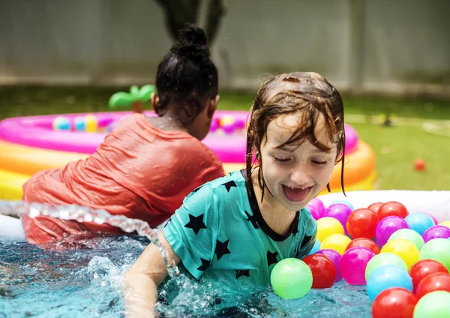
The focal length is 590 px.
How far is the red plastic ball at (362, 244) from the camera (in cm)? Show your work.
Edge pixels: (348, 244), (380, 249)
Actual size ~ 13.8 cm
Apparent size = sqrt((380 - 348)**2 + (249 - 244)**2) = 32 px
Distance = focal length * actual size / apparent size = 590 * 13.8 / 32 = 254.4 cm
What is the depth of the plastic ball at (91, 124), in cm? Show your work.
Edge pixels: (91, 114), (91, 132)
Actual size ~ 17.1 cm
Apparent size = 132 - 114 = 18 px
Distance = focal length * actual size / apparent size = 590 * 17.1 / 18 = 560.5 cm
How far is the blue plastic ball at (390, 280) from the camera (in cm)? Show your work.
Edge pixels: (366, 289), (411, 278)
Actual size ~ 15.6 cm
Apparent size = sqrt((411 - 366)**2 + (289 - 278)**2) = 46 px
Distance = focal length * actual size / apparent size = 590 * 15.6 / 46 = 200.1 cm
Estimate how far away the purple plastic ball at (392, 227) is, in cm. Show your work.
Edge pixels: (375, 240), (404, 219)
Actual size ~ 16.4 cm
Apparent size = sqrt((404 - 375)**2 + (240 - 219)**2) = 36 px
Distance = focal length * actual size / apparent size = 590 * 16.4 / 36 = 268.8 cm
